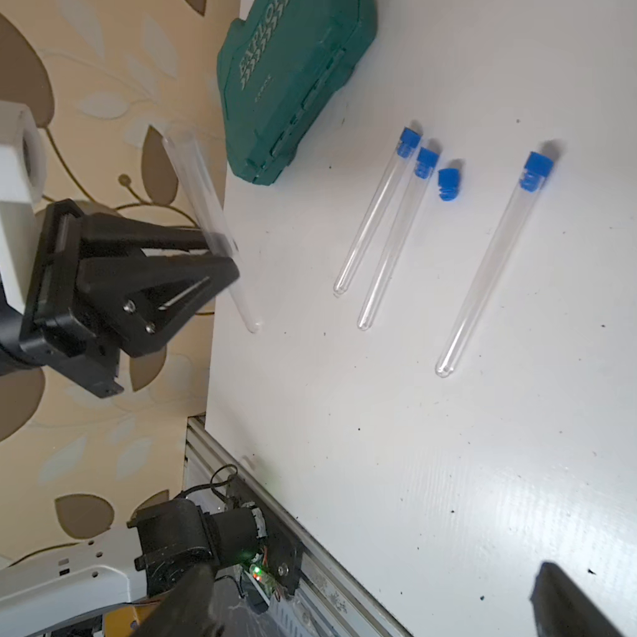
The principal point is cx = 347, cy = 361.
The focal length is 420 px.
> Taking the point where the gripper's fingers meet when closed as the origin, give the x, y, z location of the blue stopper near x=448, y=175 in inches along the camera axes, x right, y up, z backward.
[2.5, 7.0, -9.0]
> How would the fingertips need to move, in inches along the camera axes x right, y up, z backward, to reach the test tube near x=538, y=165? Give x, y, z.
[4.4, 6.4, -6.8]
